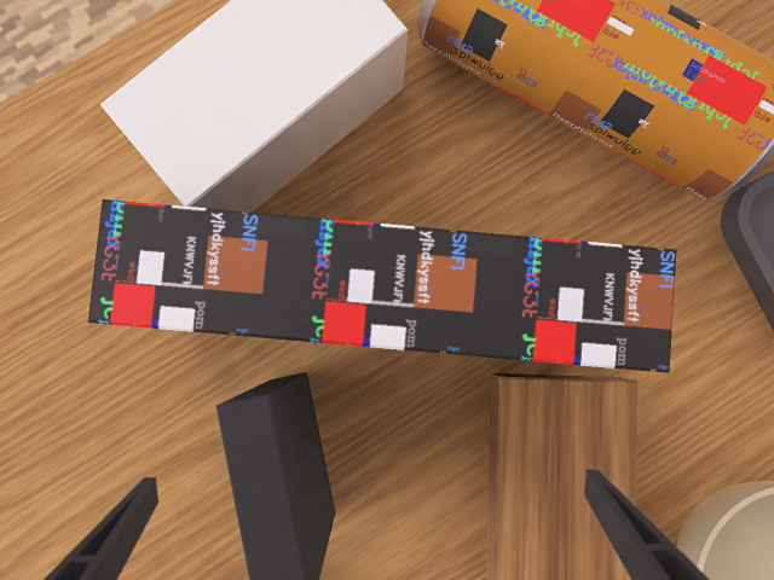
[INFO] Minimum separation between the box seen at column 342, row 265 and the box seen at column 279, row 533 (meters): 0.015
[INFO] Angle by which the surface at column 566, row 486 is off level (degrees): 0
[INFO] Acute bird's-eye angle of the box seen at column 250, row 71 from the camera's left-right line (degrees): 40
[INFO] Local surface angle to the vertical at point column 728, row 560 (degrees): 90
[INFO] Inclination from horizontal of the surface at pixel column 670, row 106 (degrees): 36
